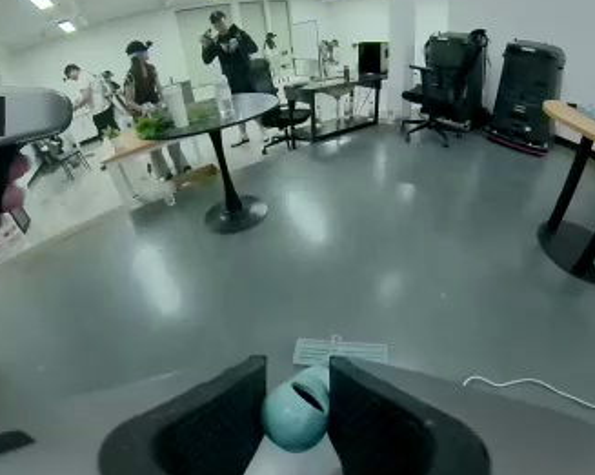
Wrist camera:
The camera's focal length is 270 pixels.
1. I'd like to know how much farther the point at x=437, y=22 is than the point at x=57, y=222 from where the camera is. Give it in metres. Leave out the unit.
1.51
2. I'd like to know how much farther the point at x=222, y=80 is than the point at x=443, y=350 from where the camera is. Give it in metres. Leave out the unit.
0.21
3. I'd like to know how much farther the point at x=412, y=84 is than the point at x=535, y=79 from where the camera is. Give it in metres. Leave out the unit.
1.03
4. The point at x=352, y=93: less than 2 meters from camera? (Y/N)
N
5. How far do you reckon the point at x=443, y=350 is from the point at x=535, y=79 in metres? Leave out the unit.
2.67
